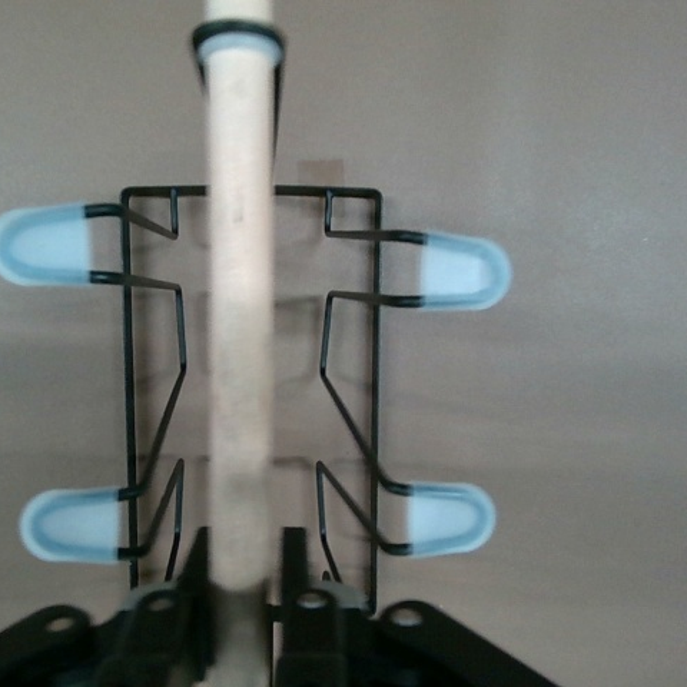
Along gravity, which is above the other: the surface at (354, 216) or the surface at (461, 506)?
The surface at (461, 506) is higher.
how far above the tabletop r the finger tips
The tips are 135 mm up.
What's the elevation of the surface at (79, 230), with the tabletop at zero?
Its height is 145 mm.
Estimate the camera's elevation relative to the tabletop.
The camera is at 293 mm.
